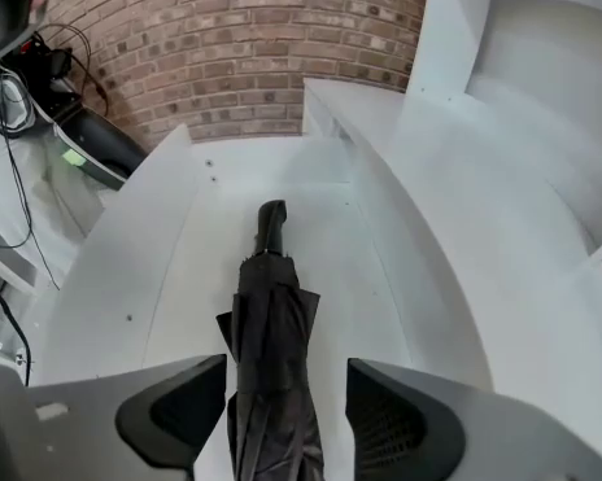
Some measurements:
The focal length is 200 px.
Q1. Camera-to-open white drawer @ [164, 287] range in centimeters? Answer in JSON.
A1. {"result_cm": 19.3}

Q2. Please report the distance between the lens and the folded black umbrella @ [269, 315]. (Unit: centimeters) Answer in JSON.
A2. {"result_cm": 12.5}

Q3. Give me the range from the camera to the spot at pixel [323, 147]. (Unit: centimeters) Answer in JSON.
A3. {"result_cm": 30.3}

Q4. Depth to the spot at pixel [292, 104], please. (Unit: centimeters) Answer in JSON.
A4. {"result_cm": 67.7}

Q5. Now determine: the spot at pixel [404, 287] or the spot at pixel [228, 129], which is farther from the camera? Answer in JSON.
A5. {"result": "spot at pixel [228, 129]"}

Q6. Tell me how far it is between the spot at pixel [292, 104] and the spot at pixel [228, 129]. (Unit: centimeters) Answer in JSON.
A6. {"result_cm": 26.5}

